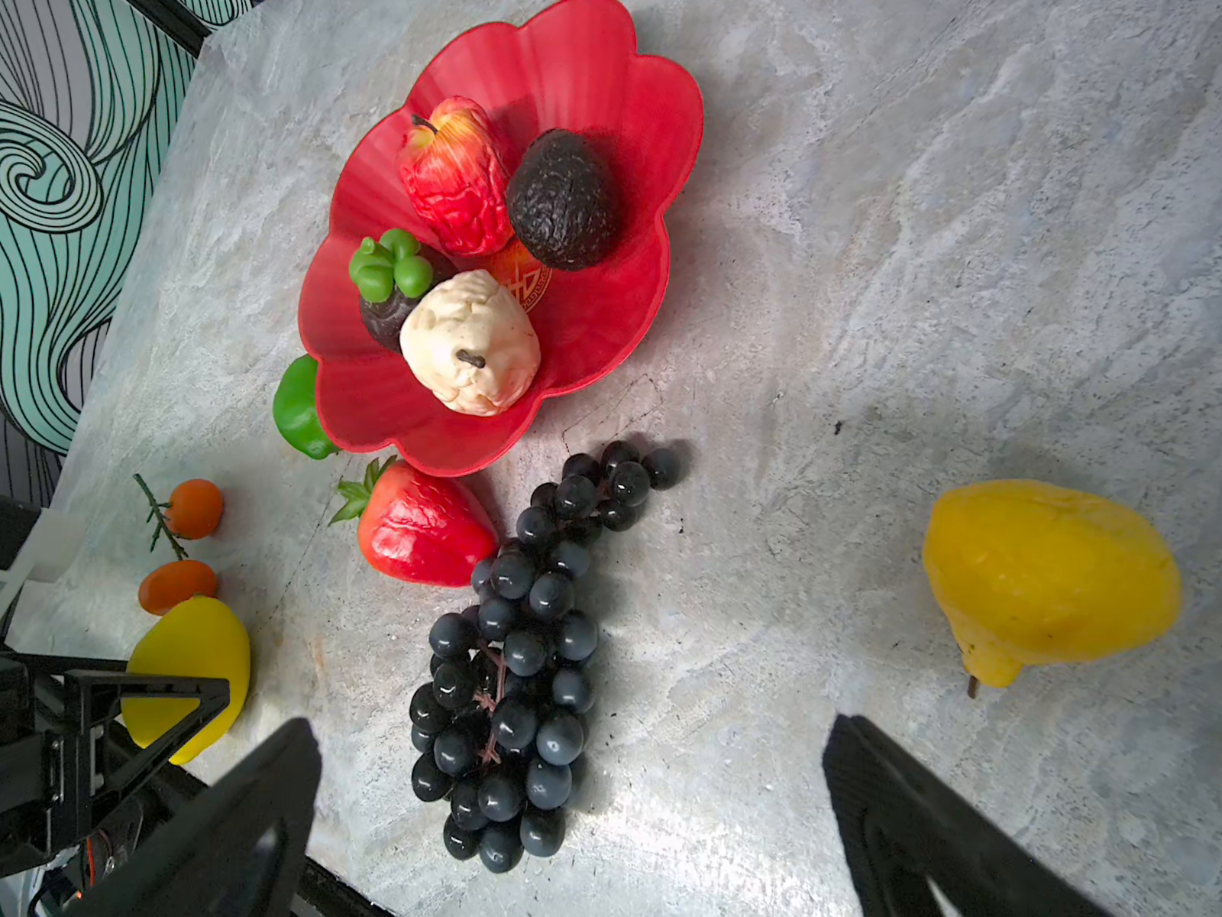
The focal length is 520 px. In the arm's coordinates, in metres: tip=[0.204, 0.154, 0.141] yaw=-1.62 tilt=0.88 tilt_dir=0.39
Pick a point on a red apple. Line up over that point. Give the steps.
Red apple: pixel (450, 163)
Spot straight below the gripper: (719, 679)
Offset right in the picture ≈ -0.102 m
Offset up in the picture ≈ 0.233 m
Picture right, in the arm's axes = (cos(yaw), sin(yaw)) = (cos(-1.62), sin(-1.62)) = (-0.049, -0.999)
Picture up, in the arm's axes = (-sin(yaw), cos(yaw)) = (0.999, -0.049)
Move = offset right * picture right + offset up * picture up = -0.102 * (-0.049, -0.999) + 0.233 * (0.999, -0.049) = (0.238, 0.090) m
Goal = tip + move = (0.204, 0.154) + (0.238, 0.090) = (0.442, 0.244) m
Distance to move = sqrt(0.238^2 + 0.090^2) = 0.254 m
Lined up before moving (within 0.02 m)? 0.254 >= 0.02, so no
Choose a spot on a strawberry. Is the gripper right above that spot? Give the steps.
Strawberry: pixel (425, 529)
Spot straight below the gripper: (719, 679)
Offset right in the picture ≈ -0.127 m
Offset up in the picture ≈ 0.062 m
Picture right, in the arm's axes = (cos(yaw), sin(yaw)) = (cos(-1.62), sin(-1.62)) = (-0.049, -0.999)
Picture up, in the arm's axes = (-sin(yaw), cos(yaw)) = (0.999, -0.049)
Move = offset right * picture right + offset up * picture up = -0.127 * (-0.049, -0.999) + 0.062 * (0.999, -0.049) = (0.068, 0.124) m
Goal = tip + move = (0.204, 0.154) + (0.068, 0.124) = (0.272, 0.278) m
Distance to move = sqrt(0.068^2 + 0.124^2) = 0.141 m
Lined up (within 0.02 m)? 0.141 >= 0.02, so no
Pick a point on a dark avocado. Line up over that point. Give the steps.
Dark avocado: pixel (562, 186)
Spot straight below the gripper: (719, 679)
Offset right in the picture ≈ -0.041 m
Offset up in the picture ≈ 0.202 m
Picture right, in the arm's axes = (cos(yaw), sin(yaw)) = (cos(-1.62), sin(-1.62)) = (-0.049, -0.999)
Picture up, in the arm's axes = (-sin(yaw), cos(yaw)) = (0.999, -0.049)
Move = offset right * picture right + offset up * picture up = -0.041 * (-0.049, -0.999) + 0.202 * (0.999, -0.049) = (0.204, 0.031) m
Goal = tip + move = (0.204, 0.154) + (0.204, 0.031) = (0.408, 0.185) m
Distance to move = sqrt(0.204^2 + 0.031^2) = 0.206 m
Lined up before moving (within 0.02 m)? 0.206 >= 0.02, so no
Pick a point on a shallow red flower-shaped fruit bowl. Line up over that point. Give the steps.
Shallow red flower-shaped fruit bowl: pixel (562, 71)
Spot straight below the gripper: (719, 679)
Offset right in the picture ≈ -0.052 m
Offset up in the picture ≈ 0.296 m
Picture right, in the arm's axes = (cos(yaw), sin(yaw)) = (cos(-1.62), sin(-1.62)) = (-0.049, -0.999)
Picture up, in the arm's axes = (-sin(yaw), cos(yaw)) = (0.999, -0.049)
Move = offset right * picture right + offset up * picture up = -0.052 * (-0.049, -0.999) + 0.296 * (0.999, -0.049) = (0.298, 0.037) m
Goal = tip + move = (0.204, 0.154) + (0.298, 0.037) = (0.502, 0.191) m
Distance to move = sqrt(0.298^2 + 0.037^2) = 0.300 m
Lined up before moving (within 0.02 m)? 0.300 >= 0.02, so no
